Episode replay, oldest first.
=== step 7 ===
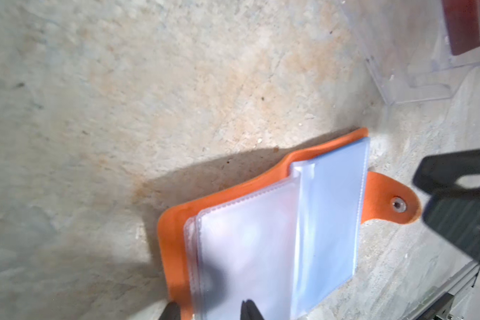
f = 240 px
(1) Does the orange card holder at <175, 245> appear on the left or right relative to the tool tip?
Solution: Left.
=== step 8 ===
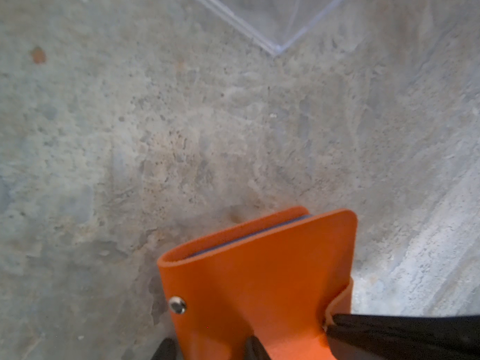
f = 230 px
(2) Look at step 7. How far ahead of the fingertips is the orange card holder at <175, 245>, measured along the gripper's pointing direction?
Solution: 0.5 inches.
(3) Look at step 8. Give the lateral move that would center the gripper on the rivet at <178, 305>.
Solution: Left: 0.4 inches.
